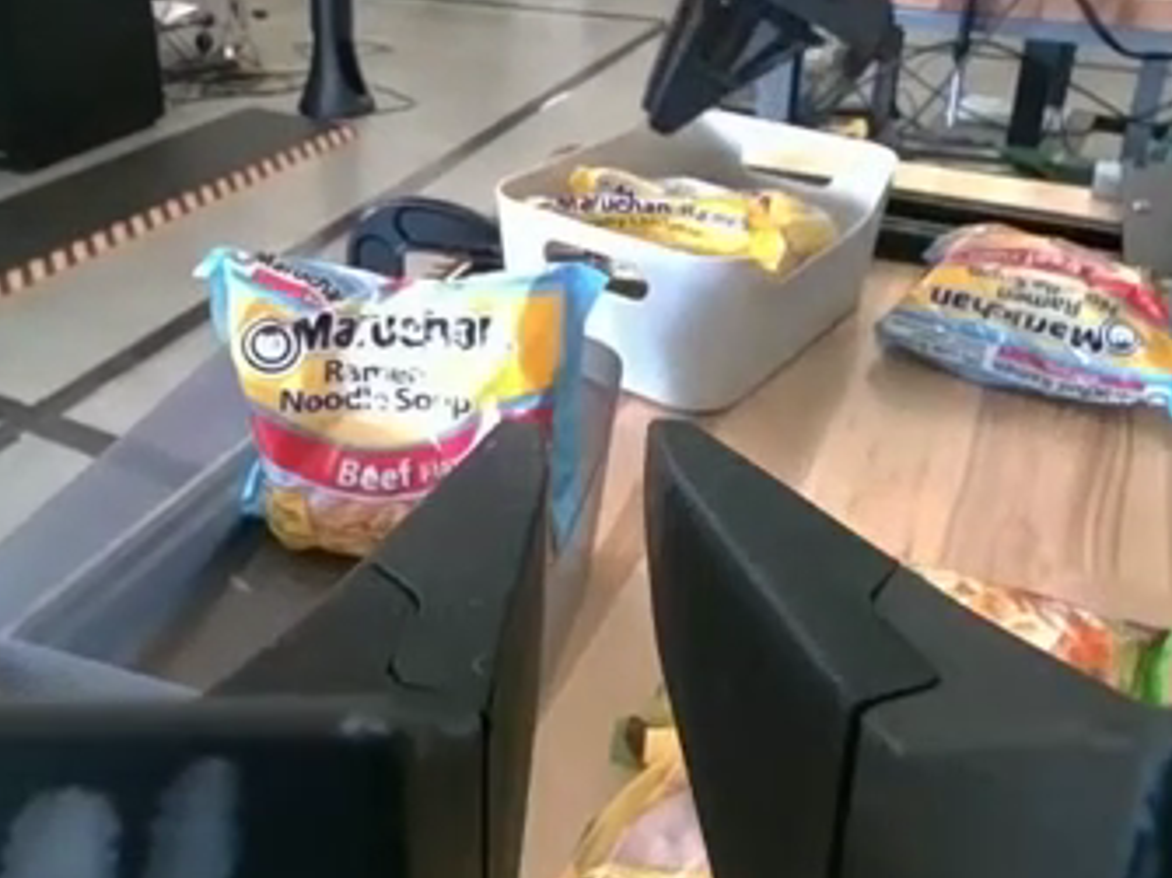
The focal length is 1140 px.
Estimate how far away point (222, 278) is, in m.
0.404
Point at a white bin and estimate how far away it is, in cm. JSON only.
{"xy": [718, 320], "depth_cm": 49.4}
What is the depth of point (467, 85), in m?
4.196
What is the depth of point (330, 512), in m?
0.412
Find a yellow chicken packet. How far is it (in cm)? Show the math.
Location: (687, 215)
Edges: (569, 183), (832, 244)
Size in the image = sqrt((832 - 569)^2 + (244 - 183)^2) = 270 px
Physical size ≈ 12.8 cm
Depth = focal length * physical size / size in the image = 1140 * 12.8 / 270 = 54.0 cm
